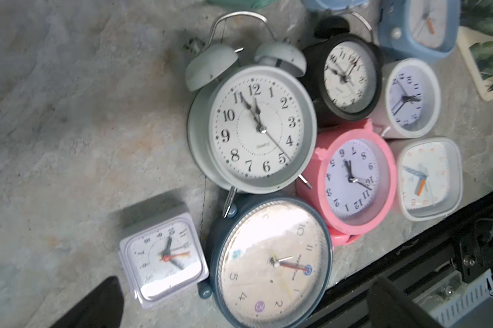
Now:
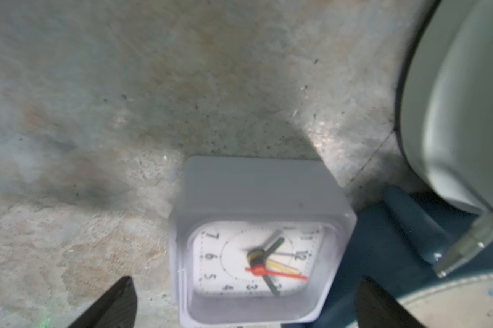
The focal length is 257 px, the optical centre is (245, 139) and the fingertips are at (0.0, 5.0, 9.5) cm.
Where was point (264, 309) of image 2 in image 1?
[181, 280]
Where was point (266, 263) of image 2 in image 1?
[170, 254]
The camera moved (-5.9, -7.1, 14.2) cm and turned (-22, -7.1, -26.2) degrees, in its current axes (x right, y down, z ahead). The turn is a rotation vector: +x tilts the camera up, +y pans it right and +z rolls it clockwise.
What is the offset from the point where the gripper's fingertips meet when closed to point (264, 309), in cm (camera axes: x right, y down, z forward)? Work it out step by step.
Same point in image 1: (181, 280)
Lens distortion: small
Corrected for the turn = (181, 280) rotated by (22, 7.1, 26.2) degrees = (190, 141)
Parallax in y = 141 - 309 = -168 px
Pixels from centre = 141 - 139 = 2 px
Depth = (focal length × move down - pixels from centre × move ahead) / parallax = (257 × (-7.1) - 2 × 14.2) / (-168) = (-1824.7 - 28.4) / (-168) = -1853.1 / (-168) = 11.0 cm
Right of the camera ≈ 0.8 cm
Down from the camera ≈ 6.8 cm
From the fingertips = (right, down, depth) - fingertips = (0.8, 6.8, 11.0) - (0.0, 5.0, 9.5) = (0.8, 1.8, 1.5) cm
Between the fingers? no
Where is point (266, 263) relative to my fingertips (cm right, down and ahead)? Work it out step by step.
Same point in image 1: (170, 254)
Lens distortion: small
Corrected for the turn = (170, 254) rotated by (22, 7.1, 26.2) degrees = (189, 117)
Parallax in y = 117 - 263 = -146 px
Pixels from centre = 117 - 139 = -22 px
Depth = (focal length × move down - pixels from centre × move ahead) / parallax = (257 × (-7.1) - (-22) × 14.2) / (-146) = (-1824.7 - (-312.4)) / (-146) = -1512.3 / (-146) = 10.4 cm
Right of the camera ≈ 0.8 cm
Down from the camera ≈ 4.6 cm
From the fingertips = (right, down, depth) - fingertips = (0.8, 4.6, 10.4) - (0.0, 5.0, 9.5) = (0.8, -0.4, 0.9) cm
Between the fingers? maybe
